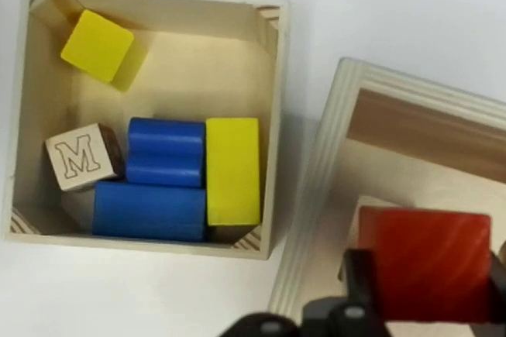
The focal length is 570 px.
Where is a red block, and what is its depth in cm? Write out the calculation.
Pixel: (428, 245)
Edge pixels: (374, 263), (489, 268)
Size in the image = sqrt((489 - 374)**2 + (268 - 263)**2) = 115 px
True size ~ 3.0 cm
Depth = focal length * true size / size in the image = 570 * 3.0 / 115 = 14.9 cm
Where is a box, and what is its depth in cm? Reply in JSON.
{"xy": [211, 37], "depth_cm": 34.3}
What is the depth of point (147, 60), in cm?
34.1
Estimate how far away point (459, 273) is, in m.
0.15
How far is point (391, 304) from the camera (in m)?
0.15
